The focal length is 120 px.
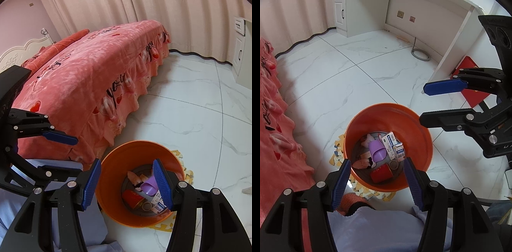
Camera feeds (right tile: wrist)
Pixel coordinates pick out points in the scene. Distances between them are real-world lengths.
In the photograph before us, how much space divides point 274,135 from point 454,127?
0.447 metres

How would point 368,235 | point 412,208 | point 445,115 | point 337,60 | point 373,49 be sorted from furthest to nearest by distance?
point 373,49, point 337,60, point 412,208, point 368,235, point 445,115

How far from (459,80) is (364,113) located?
0.224 metres

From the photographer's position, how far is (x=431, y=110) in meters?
0.775

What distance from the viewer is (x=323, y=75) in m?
0.760

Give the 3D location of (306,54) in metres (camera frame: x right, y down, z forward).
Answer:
(-0.765, -0.733, 0.843)

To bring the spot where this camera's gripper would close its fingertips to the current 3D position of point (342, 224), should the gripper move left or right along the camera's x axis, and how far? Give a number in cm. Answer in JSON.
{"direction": "left", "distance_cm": 10.6}

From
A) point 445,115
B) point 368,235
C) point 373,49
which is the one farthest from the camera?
point 373,49

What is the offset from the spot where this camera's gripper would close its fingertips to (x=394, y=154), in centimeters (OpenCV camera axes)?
(5.0, 7.9, 37.5)

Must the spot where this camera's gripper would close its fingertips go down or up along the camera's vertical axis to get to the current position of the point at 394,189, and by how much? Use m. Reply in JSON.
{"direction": "down", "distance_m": 0.095}

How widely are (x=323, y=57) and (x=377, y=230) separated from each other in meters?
1.217

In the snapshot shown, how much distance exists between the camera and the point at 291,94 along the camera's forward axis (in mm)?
655

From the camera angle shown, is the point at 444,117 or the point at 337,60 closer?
the point at 444,117

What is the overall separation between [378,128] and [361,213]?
344 mm

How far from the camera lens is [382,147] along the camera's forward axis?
1.595 feet

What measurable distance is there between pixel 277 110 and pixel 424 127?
569 mm

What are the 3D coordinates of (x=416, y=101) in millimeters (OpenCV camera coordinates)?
(205, -166, 784)

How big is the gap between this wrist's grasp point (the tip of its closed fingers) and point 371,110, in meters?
0.201

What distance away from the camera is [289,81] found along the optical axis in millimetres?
695

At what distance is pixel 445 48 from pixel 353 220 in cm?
140.8

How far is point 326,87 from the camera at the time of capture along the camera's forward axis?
0.722 metres

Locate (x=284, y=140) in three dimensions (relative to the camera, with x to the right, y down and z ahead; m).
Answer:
(-0.345, 0.042, 0.298)

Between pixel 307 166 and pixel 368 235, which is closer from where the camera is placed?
pixel 368 235

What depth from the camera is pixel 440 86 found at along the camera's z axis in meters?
0.140

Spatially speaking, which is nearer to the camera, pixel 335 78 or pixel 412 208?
pixel 412 208

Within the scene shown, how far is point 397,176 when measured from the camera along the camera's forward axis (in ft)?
1.575

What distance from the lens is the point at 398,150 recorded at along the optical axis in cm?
49.1
